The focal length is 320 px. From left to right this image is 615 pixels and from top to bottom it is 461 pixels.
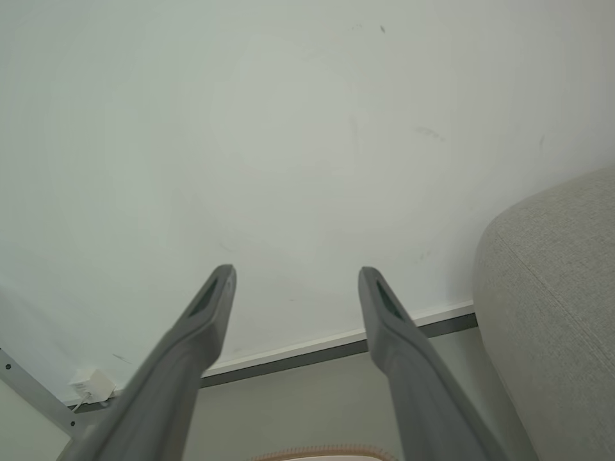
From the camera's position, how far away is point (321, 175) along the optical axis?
0.554m

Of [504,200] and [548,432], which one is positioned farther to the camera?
[504,200]

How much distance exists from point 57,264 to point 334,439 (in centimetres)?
72.7

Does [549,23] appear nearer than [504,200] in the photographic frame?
Yes

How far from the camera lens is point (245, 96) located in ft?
1.674

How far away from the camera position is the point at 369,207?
0.572 m

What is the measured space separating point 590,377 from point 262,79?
525mm

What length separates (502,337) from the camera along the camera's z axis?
1.198 feet

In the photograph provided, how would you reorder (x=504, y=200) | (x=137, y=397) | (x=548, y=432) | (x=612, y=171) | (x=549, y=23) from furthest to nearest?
(x=504, y=200) → (x=549, y=23) → (x=612, y=171) → (x=548, y=432) → (x=137, y=397)

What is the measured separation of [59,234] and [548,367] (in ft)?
2.839

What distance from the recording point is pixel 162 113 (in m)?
0.533

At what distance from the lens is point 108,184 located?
599mm

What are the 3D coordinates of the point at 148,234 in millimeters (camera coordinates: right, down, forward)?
(-331, 7, 639)

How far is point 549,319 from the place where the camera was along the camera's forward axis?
27.9 centimetres

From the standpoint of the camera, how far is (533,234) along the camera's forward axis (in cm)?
35.0

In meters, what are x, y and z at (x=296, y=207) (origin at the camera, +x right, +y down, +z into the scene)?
(-0.023, -0.042, 0.585)

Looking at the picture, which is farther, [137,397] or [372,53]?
[372,53]

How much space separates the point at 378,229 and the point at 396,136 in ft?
0.546

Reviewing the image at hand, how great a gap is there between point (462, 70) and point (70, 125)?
25.99 inches

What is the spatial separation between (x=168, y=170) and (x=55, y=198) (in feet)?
0.890

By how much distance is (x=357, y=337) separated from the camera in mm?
693

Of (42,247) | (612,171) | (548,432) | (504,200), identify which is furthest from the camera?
(42,247)

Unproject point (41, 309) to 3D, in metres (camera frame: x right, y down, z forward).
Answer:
(-0.700, 0.206, 0.770)
